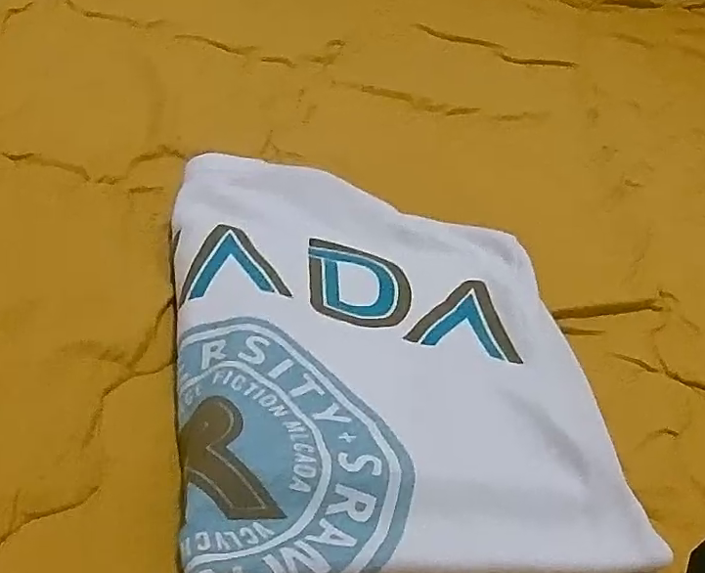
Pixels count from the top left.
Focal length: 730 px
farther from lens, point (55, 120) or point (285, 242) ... Point (55, 120)
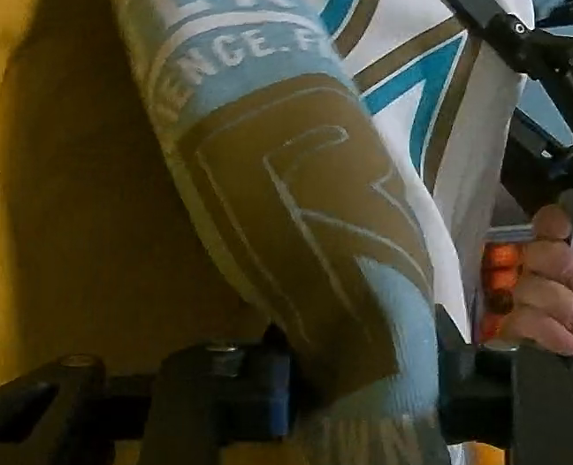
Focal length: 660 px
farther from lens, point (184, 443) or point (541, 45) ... Point (541, 45)
